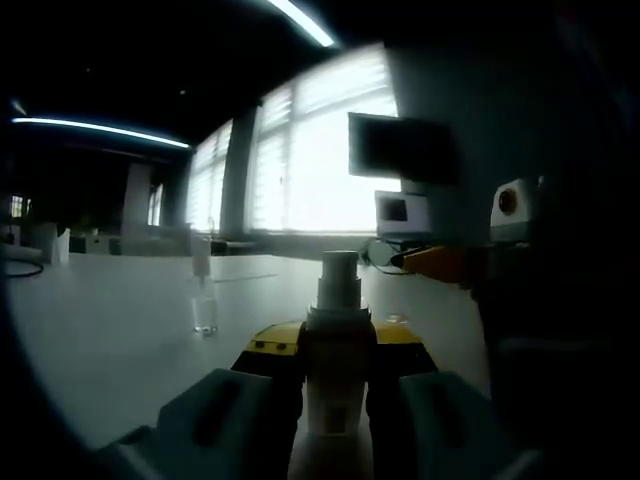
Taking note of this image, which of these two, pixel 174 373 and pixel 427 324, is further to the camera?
pixel 427 324

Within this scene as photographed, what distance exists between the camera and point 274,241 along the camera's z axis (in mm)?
2004

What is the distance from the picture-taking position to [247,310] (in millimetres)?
316

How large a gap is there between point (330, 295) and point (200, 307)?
0.208 meters

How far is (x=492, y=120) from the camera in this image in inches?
35.72

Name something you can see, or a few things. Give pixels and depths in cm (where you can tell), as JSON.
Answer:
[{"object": "single white table", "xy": [110, 330]}, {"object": "pump bottle", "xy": [337, 340], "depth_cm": 8.4}]

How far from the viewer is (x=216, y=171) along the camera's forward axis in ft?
9.634

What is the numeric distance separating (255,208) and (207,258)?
2.141m

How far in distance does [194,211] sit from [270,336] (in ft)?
13.238

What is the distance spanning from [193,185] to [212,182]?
93.4 centimetres

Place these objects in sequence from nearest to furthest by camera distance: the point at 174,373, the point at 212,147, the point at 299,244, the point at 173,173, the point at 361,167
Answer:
the point at 174,373
the point at 361,167
the point at 299,244
the point at 212,147
the point at 173,173

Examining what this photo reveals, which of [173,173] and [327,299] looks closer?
[327,299]

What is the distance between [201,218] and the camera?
311.5 cm

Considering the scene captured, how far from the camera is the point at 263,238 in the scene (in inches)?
82.28

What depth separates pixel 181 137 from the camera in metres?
3.198

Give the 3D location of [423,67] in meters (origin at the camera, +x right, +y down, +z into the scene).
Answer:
(0.781, -1.300, 1.189)

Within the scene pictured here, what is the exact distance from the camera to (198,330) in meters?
0.209

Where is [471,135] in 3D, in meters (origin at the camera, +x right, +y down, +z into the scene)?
(0.919, -0.597, 1.009)
